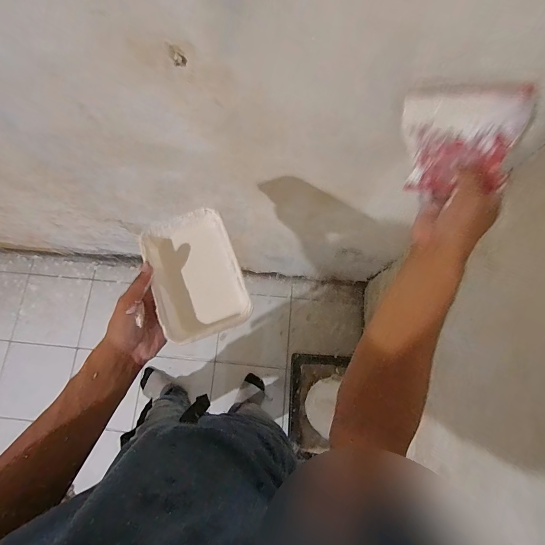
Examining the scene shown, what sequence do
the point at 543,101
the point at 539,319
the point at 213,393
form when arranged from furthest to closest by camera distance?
the point at 213,393 → the point at 539,319 → the point at 543,101

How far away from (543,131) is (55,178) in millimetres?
959

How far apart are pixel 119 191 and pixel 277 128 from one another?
466 millimetres

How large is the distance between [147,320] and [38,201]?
0.757m

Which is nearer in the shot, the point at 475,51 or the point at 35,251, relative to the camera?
the point at 475,51

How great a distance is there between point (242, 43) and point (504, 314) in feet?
1.874

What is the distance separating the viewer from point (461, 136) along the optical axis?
0.386 m

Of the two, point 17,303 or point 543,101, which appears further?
point 17,303

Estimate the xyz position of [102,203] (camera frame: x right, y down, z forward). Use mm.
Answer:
(-470, -189, 880)

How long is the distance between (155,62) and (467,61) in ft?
1.254

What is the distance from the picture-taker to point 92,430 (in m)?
0.400

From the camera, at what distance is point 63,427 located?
1.245ft

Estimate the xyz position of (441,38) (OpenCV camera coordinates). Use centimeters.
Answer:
(18.7, -26.1, 36.6)

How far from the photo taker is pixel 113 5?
1.169 ft

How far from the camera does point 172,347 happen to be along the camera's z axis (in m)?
1.395

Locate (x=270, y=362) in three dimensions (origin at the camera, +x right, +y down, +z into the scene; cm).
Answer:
(-1.1, 38.4, 140.7)

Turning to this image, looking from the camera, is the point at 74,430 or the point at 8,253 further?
the point at 8,253

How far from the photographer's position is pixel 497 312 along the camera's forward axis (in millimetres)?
586

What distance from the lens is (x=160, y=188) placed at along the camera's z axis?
2.382 ft

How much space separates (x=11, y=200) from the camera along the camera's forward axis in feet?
3.133

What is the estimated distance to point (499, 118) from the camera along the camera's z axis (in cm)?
37.2

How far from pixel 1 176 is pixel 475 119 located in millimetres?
1004

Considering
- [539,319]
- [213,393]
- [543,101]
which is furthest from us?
[213,393]
